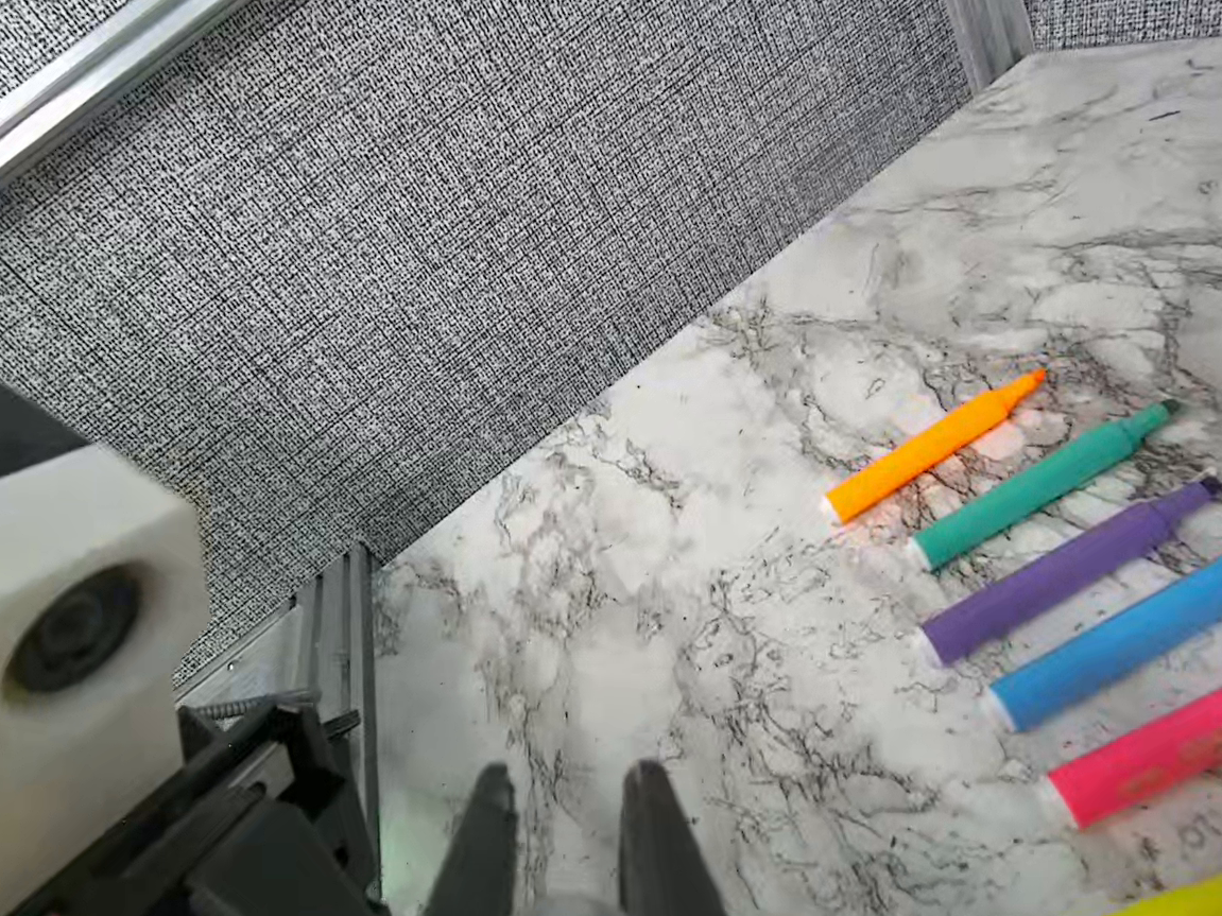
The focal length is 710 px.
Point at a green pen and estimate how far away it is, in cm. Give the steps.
Location: (1112, 442)
Opposite edges: (917, 556), (1177, 404)
Span in pixels = √((1177 - 917)² + (556 - 404)²) = 301 px
True span ≈ 11.9 cm
Depth = focal length · true span / span in pixels = 710 · 11.9 / 301 = 28.1 cm
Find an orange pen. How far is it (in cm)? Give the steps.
Location: (984, 411)
Opposite edges: (829, 512), (1046, 372)
Span in pixels = √((1046 - 829)² + (512 - 372)²) = 258 px
True span ≈ 12.1 cm
Depth = focal length · true span / span in pixels = 710 · 12.1 / 258 = 33.3 cm
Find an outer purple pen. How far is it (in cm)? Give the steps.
Location: (1140, 525)
Opposite edges: (931, 646), (1220, 484)
Span in pixels = √((1220 - 931)² + (646 - 484)²) = 331 px
True span ≈ 11.7 cm
Depth = focal length · true span / span in pixels = 710 · 11.7 / 331 = 25.1 cm
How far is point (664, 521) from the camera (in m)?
0.433
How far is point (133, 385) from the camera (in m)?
0.556
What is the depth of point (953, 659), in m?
0.275
